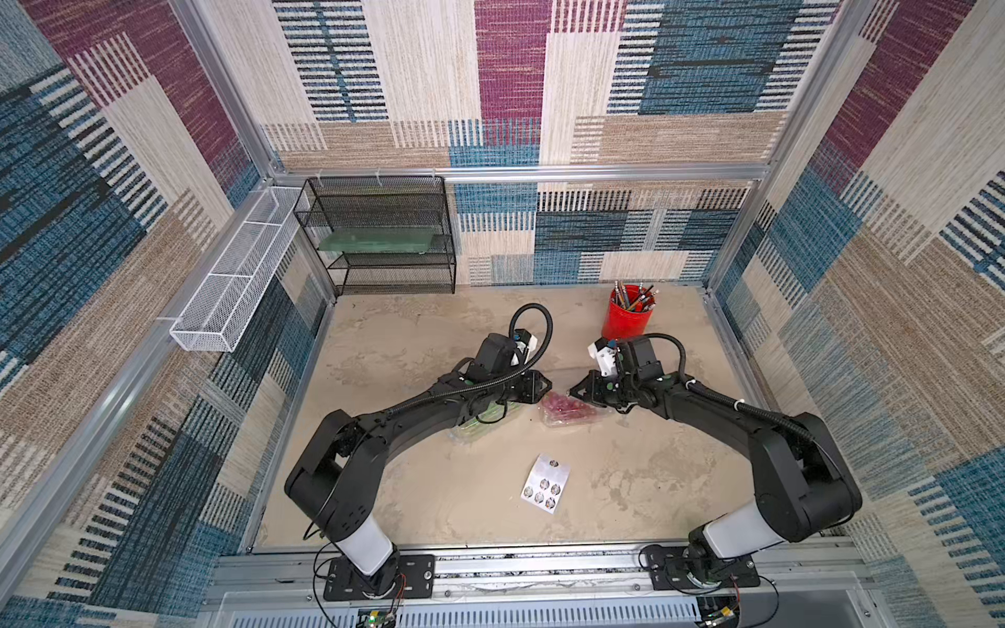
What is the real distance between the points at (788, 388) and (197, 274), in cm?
128.0
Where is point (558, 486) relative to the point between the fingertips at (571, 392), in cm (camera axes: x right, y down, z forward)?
-3.7, 18.7, -6.9
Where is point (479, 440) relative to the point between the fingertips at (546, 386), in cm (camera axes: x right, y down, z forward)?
-15.1, 13.4, 5.6
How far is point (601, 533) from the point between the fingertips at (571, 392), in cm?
29.0
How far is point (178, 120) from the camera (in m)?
0.70
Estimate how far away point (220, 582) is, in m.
0.76
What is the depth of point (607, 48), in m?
0.77
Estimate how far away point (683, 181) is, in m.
1.01
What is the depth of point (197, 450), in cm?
73.0
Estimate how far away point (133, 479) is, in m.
0.60
